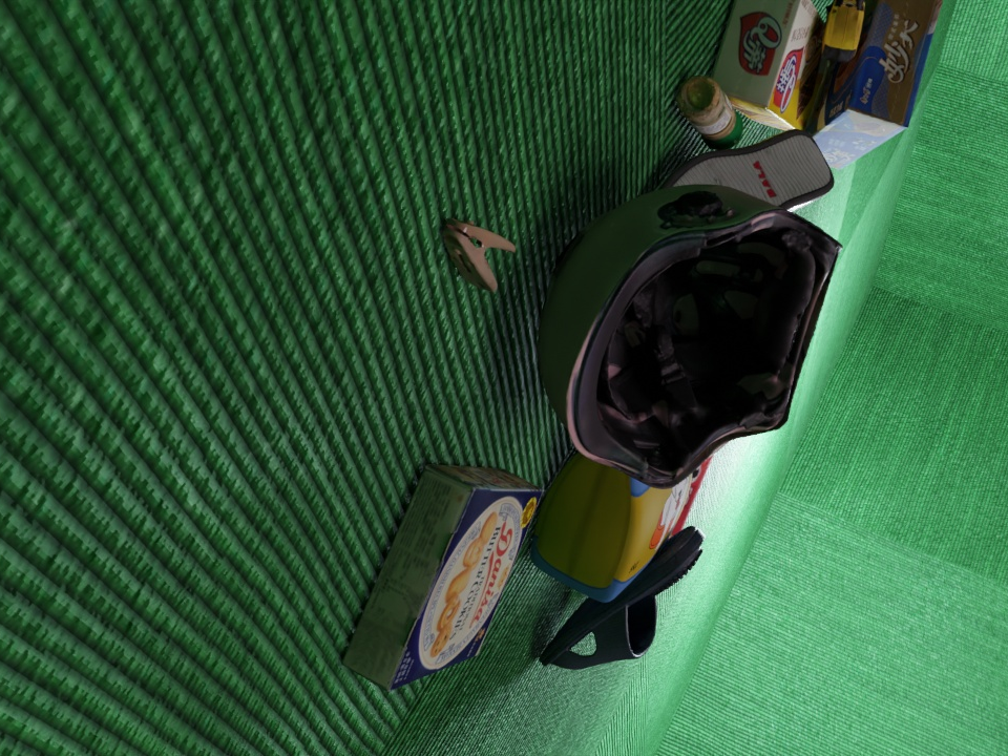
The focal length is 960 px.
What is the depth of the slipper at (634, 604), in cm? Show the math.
Opposite edges: (539, 661), (703, 541)
Physical size across the view ≈ 21.8 cm
Size in the image = √((703 − 539)² + (661 − 541)²) = 203 px
Distance = focal length × physical size / size in the image = 960 × 21.8 / 203 = 103.1 cm
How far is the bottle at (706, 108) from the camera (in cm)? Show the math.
Opposite edges: (686, 80), (734, 145)
Physical size across the view ≈ 7.3 cm
Size in the image = √((734 − 686)² + (145 − 80)²) = 81 px
Distance = focal length × physical size / size in the image = 960 × 7.3 / 81 = 86.5 cm
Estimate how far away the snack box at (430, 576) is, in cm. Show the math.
Opposite edges: (490, 468), (395, 688)
Physical size across the view ≈ 17.2 cm
Size in the image = √((490 − 395)² + (688 − 468)²) = 240 px
Distance = focal length × physical size / size in the image = 960 × 17.2 / 240 = 68.8 cm
